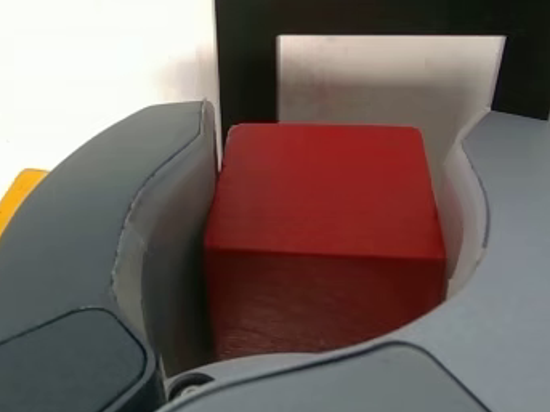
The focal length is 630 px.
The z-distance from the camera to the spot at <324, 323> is 11.7 cm.
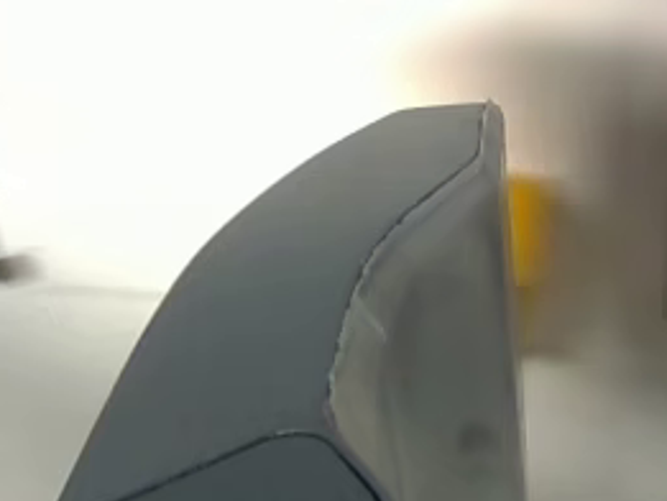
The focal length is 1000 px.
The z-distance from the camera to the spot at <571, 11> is 18.7 cm.
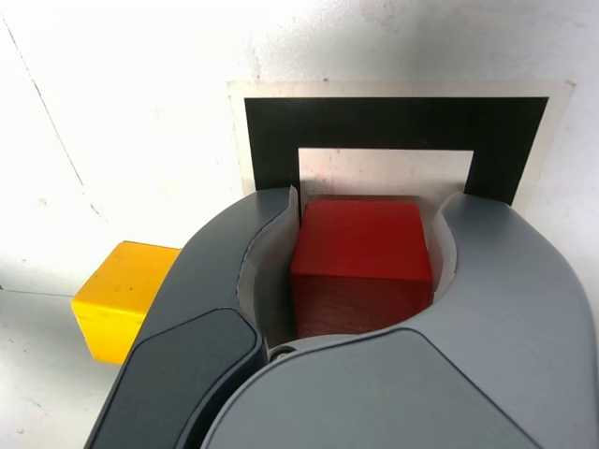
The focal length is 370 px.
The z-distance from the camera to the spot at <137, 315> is 14.2 cm.
